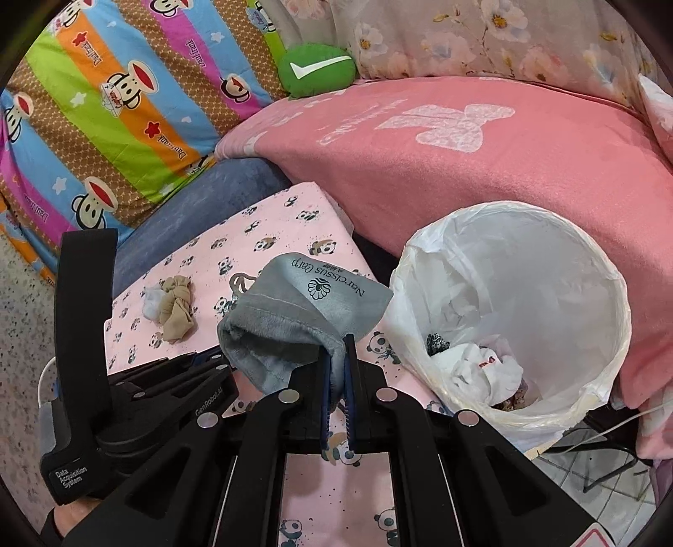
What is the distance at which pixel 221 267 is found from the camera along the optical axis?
1.225 feet

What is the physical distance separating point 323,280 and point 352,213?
434 millimetres

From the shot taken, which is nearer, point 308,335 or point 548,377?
point 308,335

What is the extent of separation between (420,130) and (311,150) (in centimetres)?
23.7

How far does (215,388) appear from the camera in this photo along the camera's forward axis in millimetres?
97

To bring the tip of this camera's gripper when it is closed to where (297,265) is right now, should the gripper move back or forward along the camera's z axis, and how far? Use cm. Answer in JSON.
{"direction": "forward", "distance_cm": 2.2}

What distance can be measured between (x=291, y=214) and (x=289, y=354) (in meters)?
0.32

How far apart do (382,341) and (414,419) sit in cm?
15.2

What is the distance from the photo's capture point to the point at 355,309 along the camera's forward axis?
13.4 centimetres

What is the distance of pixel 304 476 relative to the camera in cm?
16.2

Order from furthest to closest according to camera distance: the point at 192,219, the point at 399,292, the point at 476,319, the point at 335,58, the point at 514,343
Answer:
the point at 335,58 > the point at 192,219 > the point at 476,319 > the point at 514,343 > the point at 399,292

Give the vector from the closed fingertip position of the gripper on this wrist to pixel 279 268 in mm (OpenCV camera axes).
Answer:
(-35, -45, 21)

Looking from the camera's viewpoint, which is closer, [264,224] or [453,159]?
[453,159]

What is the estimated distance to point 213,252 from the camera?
0.41m

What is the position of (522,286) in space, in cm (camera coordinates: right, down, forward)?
(26.4, 0.4, 30.7)

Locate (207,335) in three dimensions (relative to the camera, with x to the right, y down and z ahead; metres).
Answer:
(-0.162, 0.065, 0.292)

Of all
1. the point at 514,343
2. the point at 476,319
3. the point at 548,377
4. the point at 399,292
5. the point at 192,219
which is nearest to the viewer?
the point at 399,292

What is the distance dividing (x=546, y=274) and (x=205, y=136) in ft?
3.81

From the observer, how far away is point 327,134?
0.49m

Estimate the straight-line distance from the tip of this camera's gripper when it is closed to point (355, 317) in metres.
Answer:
0.02

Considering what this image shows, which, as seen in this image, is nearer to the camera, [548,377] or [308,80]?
[548,377]

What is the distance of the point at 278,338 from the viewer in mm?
117

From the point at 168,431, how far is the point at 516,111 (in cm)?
64.9

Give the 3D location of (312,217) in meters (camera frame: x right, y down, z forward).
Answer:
(-0.037, -0.097, 0.376)

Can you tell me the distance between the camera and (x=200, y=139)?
833 millimetres

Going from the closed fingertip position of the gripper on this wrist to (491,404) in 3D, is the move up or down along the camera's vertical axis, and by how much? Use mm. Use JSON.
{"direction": "down", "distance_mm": 119}

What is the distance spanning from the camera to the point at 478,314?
0.38m
